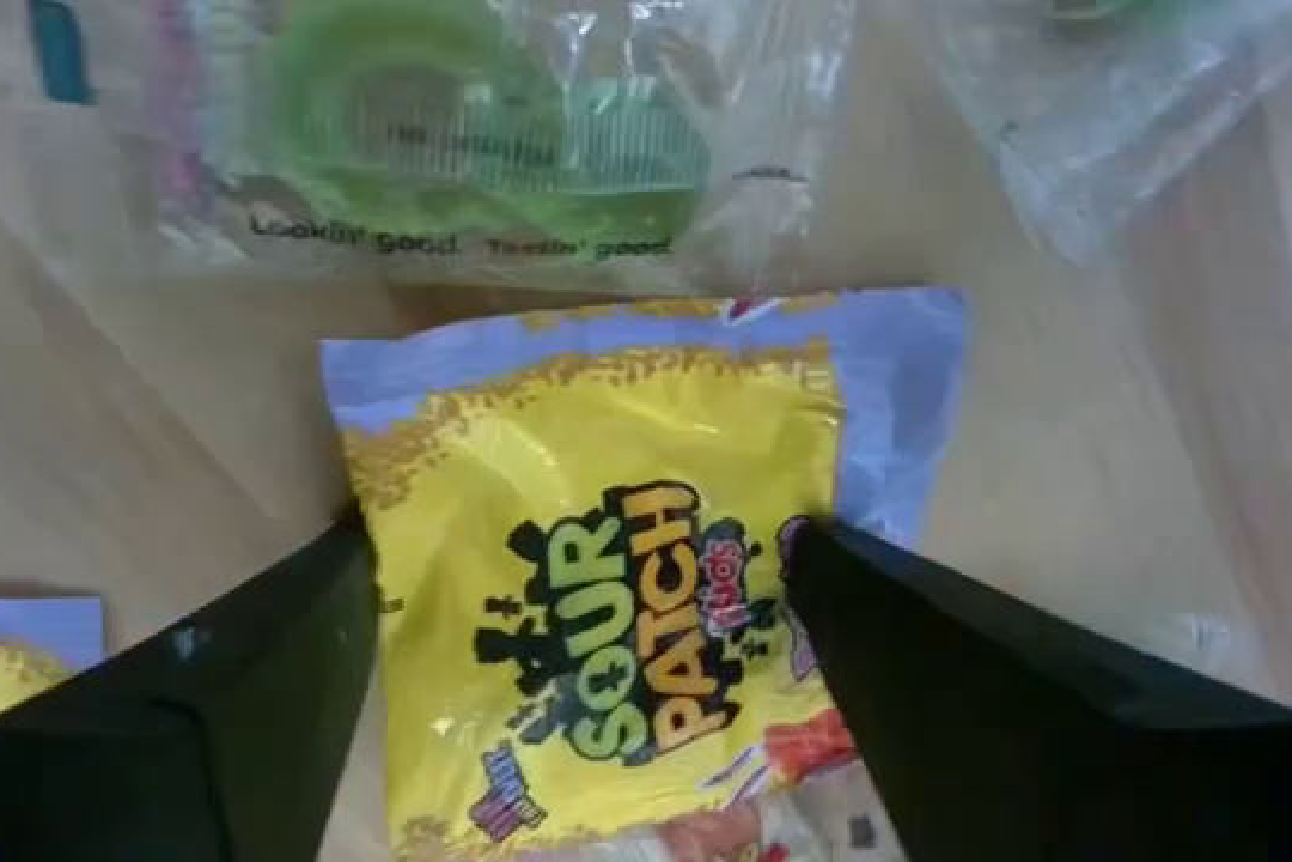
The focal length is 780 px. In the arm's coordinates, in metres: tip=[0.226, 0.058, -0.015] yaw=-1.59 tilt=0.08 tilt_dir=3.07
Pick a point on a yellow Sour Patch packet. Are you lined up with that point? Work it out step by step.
Yellow Sour Patch packet: pixel (601, 575)
Spot straight below the gripper: (613, 560)
Gap right in the image ~ -0.003 m
Gap up in the image ~ 0.009 m
Image right, in the arm's axes = (cos(yaw), sin(yaw)) = (cos(-1.59), sin(-1.59)) = (-0.019, -1.000)
Image up, in the arm's axes = (-sin(yaw), cos(yaw)) = (1.000, -0.019)
Move = gap right * image right + gap up * image up = -0.003 * (-0.019, -1.000) + 0.009 * (1.000, -0.019) = (0.009, 0.003) m
Target = tip + move = (0.226, 0.058) + (0.009, 0.003) = (0.235, 0.061) m
Length of the move = sqrt(0.009**2 + 0.003**2) = 0.009 m
Lined up (within 0.02 m)? 0.009 < 0.02, so yes
